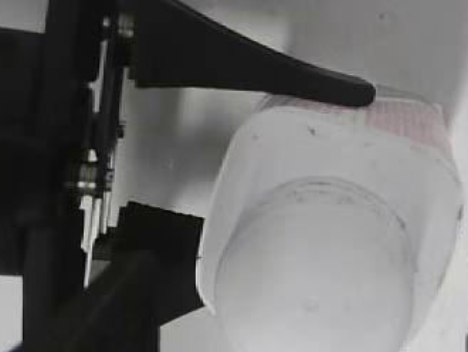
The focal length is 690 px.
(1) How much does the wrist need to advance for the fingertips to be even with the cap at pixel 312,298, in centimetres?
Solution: 0.9 centimeters
